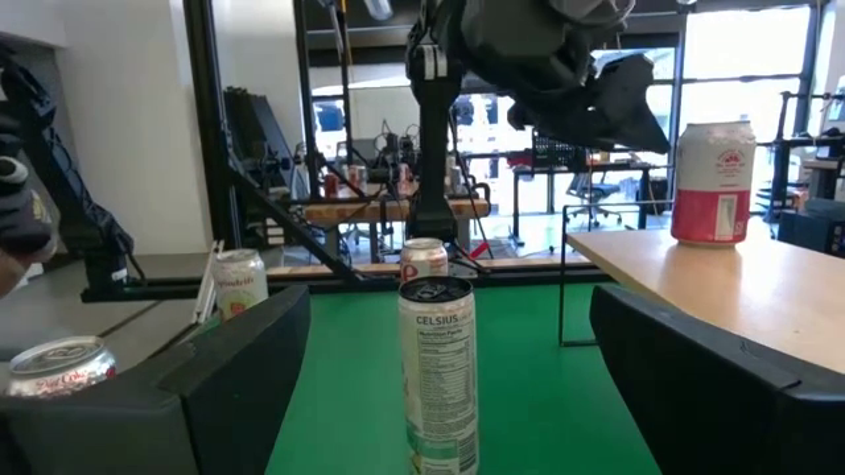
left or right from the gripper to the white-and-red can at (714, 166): right
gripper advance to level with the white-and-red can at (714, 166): 31.3 cm
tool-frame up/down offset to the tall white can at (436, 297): down 7.8 cm
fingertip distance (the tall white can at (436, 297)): 16.9 cm
